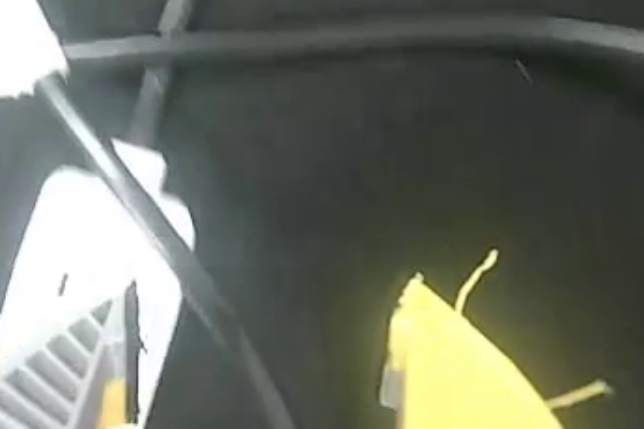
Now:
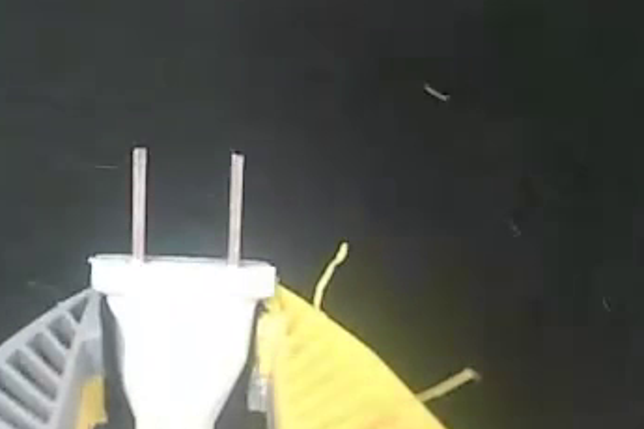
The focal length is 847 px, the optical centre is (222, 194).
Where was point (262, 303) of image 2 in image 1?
moved
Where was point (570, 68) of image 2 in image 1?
out of view
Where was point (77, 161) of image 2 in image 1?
out of view
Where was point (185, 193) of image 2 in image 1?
out of view
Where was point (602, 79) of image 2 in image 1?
out of view
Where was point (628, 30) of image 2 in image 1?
out of view
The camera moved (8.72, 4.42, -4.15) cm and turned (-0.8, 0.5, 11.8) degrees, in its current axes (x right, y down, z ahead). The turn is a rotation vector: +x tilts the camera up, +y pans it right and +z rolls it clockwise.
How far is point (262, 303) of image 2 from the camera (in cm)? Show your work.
Same point in image 1: it moved, so can't triangulate
Depth ≈ 13.2 cm
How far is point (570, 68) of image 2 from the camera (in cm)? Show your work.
Same point in image 1: out of view, so can't triangulate
Depth ≈ 23.2 cm
